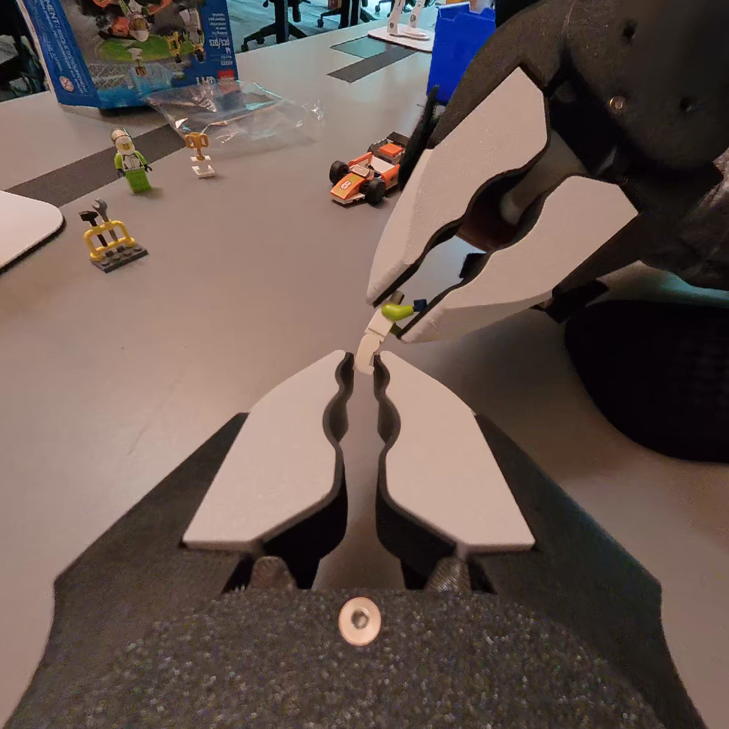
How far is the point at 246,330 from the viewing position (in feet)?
0.744

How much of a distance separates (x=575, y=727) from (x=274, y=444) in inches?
2.69

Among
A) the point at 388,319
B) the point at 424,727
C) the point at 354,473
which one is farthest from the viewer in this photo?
the point at 354,473

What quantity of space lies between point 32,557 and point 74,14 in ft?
1.498

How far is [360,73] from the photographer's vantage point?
2.128ft

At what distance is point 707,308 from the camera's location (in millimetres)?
277

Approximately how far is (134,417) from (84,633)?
0.504 ft

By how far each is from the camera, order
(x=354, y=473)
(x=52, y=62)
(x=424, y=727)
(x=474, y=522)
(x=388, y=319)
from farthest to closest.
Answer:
1. (x=52, y=62)
2. (x=354, y=473)
3. (x=388, y=319)
4. (x=474, y=522)
5. (x=424, y=727)

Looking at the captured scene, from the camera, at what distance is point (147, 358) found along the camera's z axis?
20.3 cm

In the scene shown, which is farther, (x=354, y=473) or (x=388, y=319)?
(x=354, y=473)

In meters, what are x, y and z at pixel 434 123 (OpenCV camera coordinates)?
(0.028, -0.097, 0.146)

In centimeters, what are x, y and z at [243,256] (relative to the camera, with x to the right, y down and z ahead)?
(-9.3, -8.2, 27.3)

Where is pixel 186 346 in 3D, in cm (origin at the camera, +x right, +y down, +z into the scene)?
(-10.8, -1.0, 21.2)

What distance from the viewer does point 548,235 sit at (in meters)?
0.125

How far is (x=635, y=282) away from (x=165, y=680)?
40.6cm

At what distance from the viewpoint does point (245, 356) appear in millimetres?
213

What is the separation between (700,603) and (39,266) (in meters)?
0.425

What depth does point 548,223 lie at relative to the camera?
125mm

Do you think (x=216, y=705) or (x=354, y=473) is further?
(x=354, y=473)

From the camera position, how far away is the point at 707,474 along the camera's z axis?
20.4cm

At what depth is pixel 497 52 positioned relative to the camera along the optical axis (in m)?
0.124

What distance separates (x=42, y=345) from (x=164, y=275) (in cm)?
8.3
